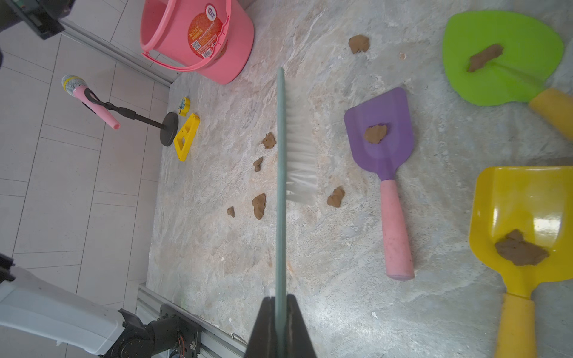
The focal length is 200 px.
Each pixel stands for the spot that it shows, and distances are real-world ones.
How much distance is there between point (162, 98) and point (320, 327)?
35.59 inches

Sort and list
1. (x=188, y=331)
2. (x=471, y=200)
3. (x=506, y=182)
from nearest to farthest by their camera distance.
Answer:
(x=506, y=182) < (x=471, y=200) < (x=188, y=331)

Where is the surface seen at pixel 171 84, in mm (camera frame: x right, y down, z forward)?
(-424, -392, 804)

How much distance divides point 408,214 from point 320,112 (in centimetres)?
19.3

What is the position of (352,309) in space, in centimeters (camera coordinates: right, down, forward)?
(9.5, 14.3, 25.7)

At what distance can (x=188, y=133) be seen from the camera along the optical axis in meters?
0.603

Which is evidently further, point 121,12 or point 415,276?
point 121,12

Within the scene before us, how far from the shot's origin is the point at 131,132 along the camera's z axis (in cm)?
72.2

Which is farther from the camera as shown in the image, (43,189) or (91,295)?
(91,295)

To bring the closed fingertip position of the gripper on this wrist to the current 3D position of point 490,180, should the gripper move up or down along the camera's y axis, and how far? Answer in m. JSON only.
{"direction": "up", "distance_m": 0.059}

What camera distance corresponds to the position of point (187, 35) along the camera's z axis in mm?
379

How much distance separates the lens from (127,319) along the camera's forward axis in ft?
1.325

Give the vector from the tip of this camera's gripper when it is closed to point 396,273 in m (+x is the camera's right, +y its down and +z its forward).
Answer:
(0.120, 0.029, 0.109)

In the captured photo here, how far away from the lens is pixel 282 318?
7.7 cm

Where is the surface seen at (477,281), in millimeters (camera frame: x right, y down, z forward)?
(189, 81, 190)

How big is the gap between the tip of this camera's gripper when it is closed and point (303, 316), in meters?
0.241

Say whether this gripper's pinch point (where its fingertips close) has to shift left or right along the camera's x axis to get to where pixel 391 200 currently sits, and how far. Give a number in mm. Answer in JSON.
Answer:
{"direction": "right", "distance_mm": 130}

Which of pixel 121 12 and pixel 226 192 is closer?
pixel 226 192

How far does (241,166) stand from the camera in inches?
17.44

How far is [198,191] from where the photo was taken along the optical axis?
0.548 metres

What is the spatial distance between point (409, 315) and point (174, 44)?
543mm

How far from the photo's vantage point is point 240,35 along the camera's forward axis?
43.8 cm

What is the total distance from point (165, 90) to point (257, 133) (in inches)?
24.66

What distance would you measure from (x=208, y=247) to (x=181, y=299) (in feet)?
0.557

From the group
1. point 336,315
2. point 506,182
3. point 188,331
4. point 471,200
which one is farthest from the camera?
point 188,331

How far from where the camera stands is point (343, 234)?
27.8 centimetres

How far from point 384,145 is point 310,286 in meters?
0.208
